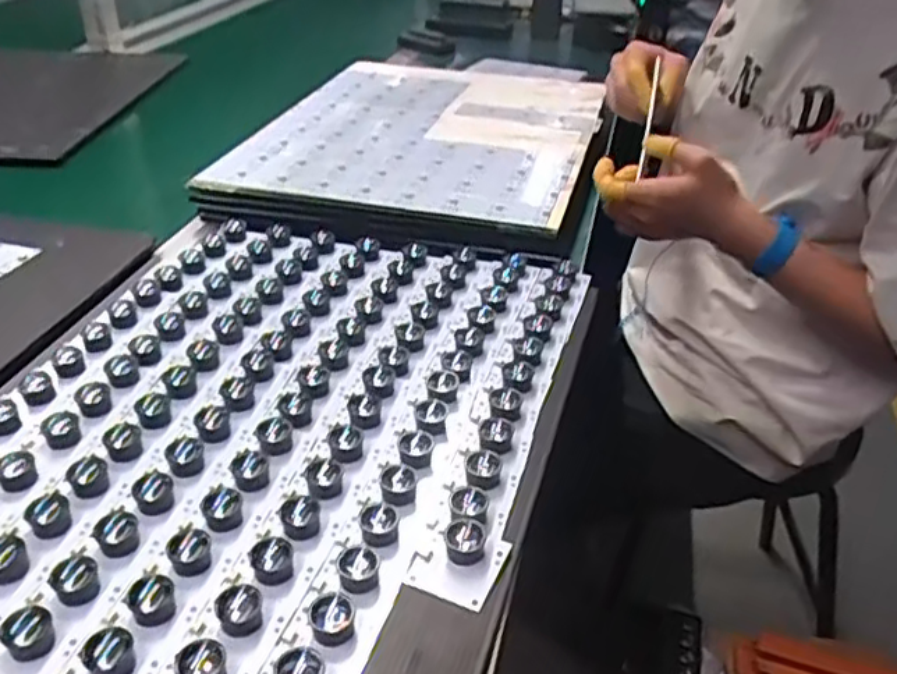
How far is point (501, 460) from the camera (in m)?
0.568
